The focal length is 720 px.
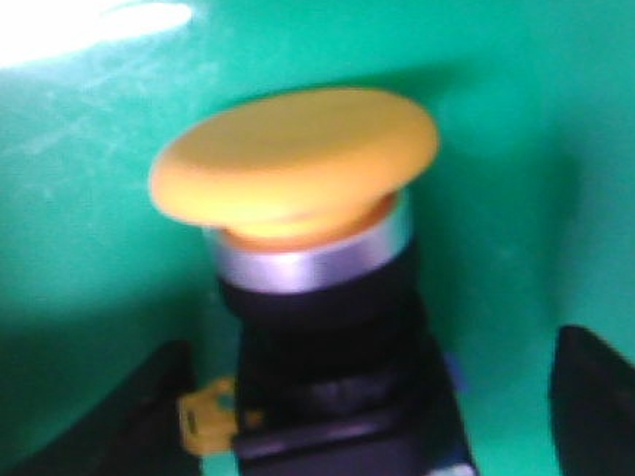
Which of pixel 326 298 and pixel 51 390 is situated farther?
pixel 51 390

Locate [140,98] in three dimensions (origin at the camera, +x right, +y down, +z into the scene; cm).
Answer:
(-2.7, -2.2, 11.2)

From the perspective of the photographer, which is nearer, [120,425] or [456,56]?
[120,425]

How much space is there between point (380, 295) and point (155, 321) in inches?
1.91

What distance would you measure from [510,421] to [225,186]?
8.3 cm

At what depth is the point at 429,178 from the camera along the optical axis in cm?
12.0

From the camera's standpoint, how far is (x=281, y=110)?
4.09 inches

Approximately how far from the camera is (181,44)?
109mm

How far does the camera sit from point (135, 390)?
0.099 m

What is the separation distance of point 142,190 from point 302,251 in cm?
4.1

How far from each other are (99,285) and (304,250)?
0.050 meters

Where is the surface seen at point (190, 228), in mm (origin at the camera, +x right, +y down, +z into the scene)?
(-21, -2, 122)

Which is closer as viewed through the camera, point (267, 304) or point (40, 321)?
point (267, 304)

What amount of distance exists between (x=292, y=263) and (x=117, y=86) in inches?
1.71

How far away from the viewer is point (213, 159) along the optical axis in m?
0.091

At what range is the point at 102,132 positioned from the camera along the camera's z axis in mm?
114

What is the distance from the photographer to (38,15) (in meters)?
0.107

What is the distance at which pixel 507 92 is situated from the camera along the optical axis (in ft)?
0.379

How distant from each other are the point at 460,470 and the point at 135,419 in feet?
0.157

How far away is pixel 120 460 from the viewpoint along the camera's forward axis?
0.284ft

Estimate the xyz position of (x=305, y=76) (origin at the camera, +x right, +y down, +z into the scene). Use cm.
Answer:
(-0.2, -2.5, 11.2)
